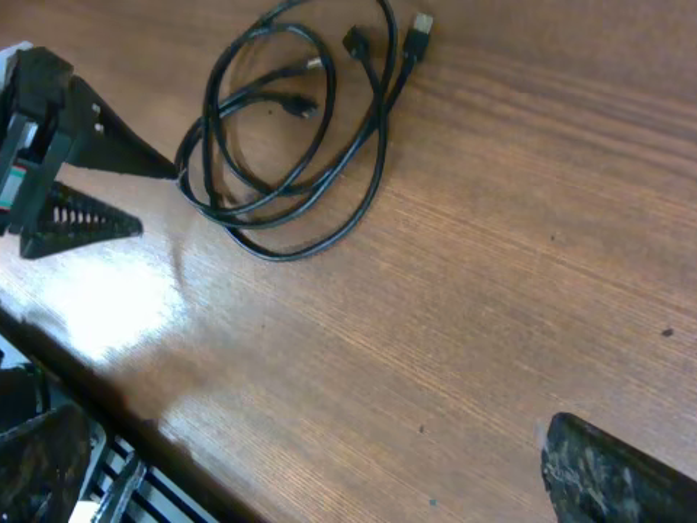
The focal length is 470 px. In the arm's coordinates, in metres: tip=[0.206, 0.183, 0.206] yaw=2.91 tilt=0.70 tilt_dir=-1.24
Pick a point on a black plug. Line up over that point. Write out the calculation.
Black plug: at (418, 34)
Where the gripper would land: (466, 365)
Gap right in the image ≈ -0.021 m
Gap up in the image ≈ 0.222 m
Image right, in the arm's axes = (cos(yaw), sin(yaw)) = (cos(2.91), sin(2.91)) = (-0.973, 0.230)
Image up, in the arm's axes = (-sin(yaw), cos(yaw)) = (-0.230, -0.973)
Move = gap right × image right + gap up × image up = -0.021 × (-0.973, 0.230) + 0.222 × (-0.230, -0.973) = (-0.031, -0.221) m
New position = tip + move = (0.206, 0.183) + (-0.031, -0.221) = (0.175, -0.038) m
Distance to move = √((-0.031)² + (-0.221)²) = 0.223 m
Already lined up (within 0.02 m)? 0.223 ≥ 0.02, so no
